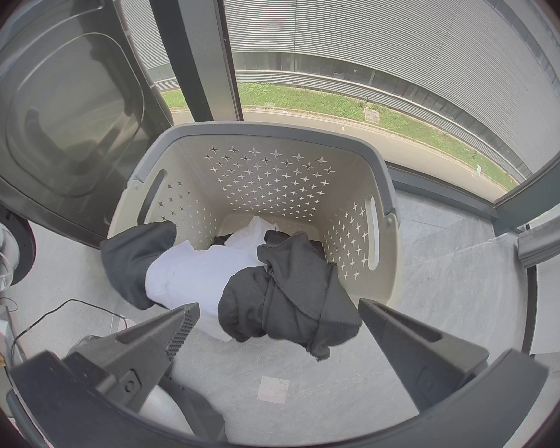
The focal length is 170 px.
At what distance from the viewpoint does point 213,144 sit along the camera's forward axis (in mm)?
274

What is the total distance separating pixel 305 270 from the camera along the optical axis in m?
0.193

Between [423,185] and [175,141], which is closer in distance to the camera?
[175,141]

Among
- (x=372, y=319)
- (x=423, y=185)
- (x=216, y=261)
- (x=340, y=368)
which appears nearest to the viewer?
(x=372, y=319)

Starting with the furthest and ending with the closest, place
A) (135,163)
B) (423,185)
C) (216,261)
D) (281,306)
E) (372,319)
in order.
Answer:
(423,185) → (135,163) → (216,261) → (281,306) → (372,319)

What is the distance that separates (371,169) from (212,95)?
41.5 cm

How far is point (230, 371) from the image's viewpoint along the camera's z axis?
1.290ft

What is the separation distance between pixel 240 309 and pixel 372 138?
63.7 cm

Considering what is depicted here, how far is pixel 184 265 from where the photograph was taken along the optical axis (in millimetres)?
208

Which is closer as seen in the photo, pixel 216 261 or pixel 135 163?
pixel 216 261

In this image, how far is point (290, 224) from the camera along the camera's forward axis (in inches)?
20.63

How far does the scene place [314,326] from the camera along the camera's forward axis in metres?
0.142

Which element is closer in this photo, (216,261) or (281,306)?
(281,306)

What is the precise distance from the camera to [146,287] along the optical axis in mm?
164

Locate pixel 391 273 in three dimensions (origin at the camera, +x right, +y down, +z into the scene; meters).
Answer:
(0.124, 0.055, 0.163)

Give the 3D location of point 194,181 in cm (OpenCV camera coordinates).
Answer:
(-19.4, -9.5, 34.9)

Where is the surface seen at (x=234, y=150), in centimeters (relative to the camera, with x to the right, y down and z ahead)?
(-8.2, -13.2, 28.4)

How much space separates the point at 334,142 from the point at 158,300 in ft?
1.079

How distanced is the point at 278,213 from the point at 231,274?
1.014 ft

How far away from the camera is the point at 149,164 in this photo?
23.3 cm

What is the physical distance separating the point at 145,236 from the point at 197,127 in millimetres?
194

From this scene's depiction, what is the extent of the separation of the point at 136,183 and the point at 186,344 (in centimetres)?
48.3

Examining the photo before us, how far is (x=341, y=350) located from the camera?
414 mm
